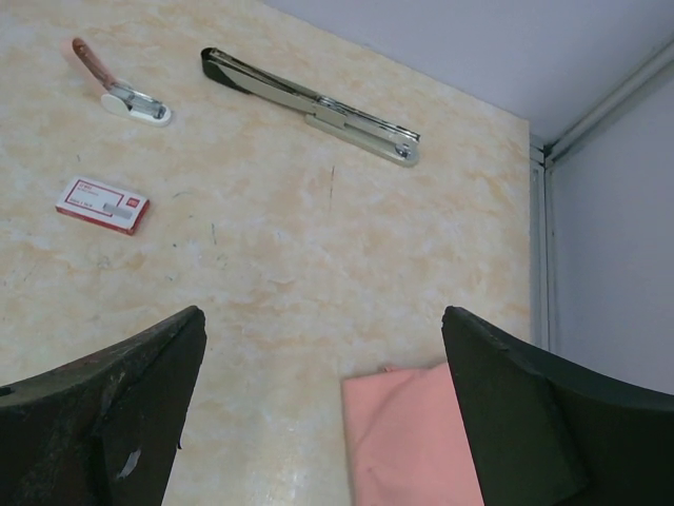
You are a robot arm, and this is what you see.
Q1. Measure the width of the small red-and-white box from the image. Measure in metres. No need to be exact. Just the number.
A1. 0.04

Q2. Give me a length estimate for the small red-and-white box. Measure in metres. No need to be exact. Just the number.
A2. 0.07

